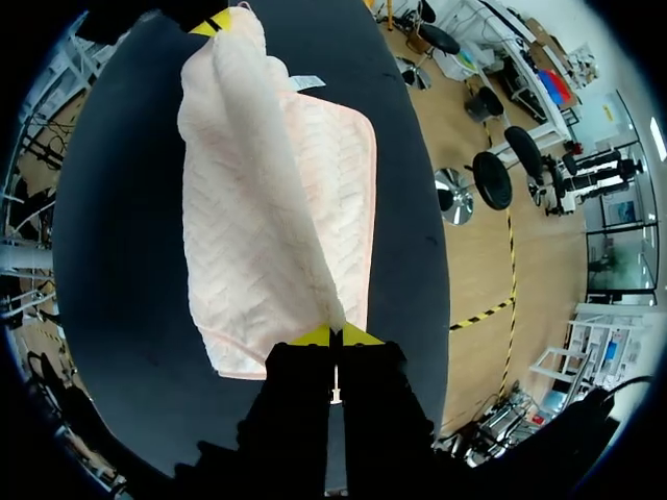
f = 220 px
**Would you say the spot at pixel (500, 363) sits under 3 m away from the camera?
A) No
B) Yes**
B)

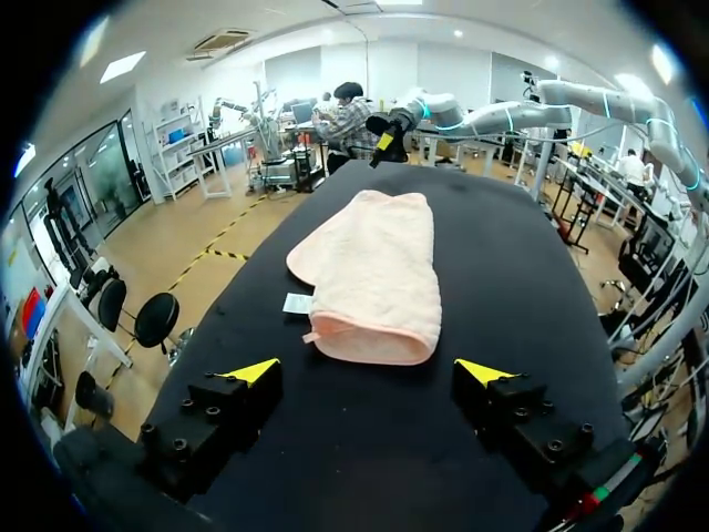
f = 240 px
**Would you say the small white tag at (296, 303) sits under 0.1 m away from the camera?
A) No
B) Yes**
A)

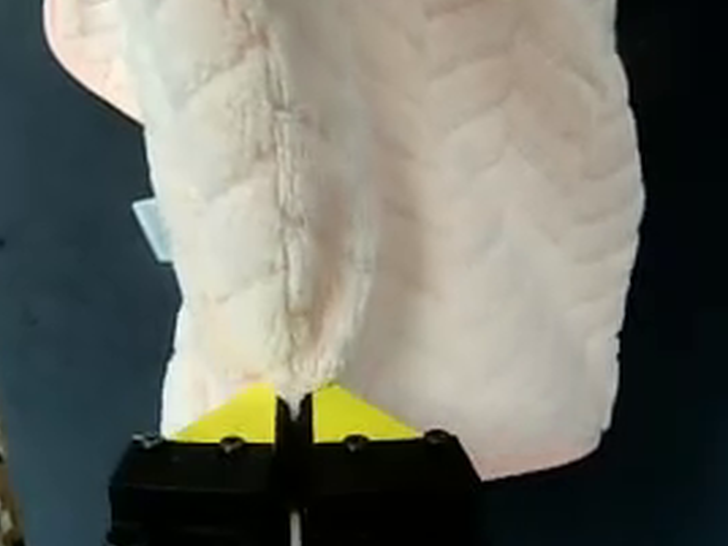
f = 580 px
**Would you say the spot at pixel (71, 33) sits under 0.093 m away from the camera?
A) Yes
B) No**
B)

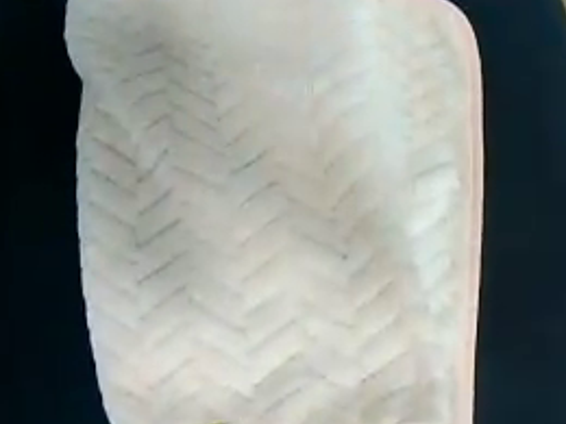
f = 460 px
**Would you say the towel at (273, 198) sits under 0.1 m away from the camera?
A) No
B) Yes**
A)

